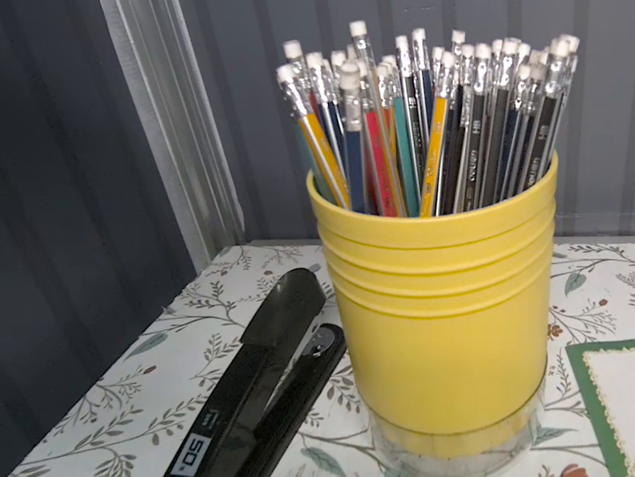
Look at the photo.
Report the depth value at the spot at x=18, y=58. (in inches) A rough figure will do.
16 inches

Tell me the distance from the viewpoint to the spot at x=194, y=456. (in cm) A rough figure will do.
26 centimeters

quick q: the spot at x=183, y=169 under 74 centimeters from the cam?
yes

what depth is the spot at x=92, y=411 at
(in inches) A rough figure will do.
15 inches

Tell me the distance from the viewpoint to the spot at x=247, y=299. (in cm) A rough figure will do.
45 centimeters

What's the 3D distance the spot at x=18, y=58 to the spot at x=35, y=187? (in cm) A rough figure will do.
8 centimeters

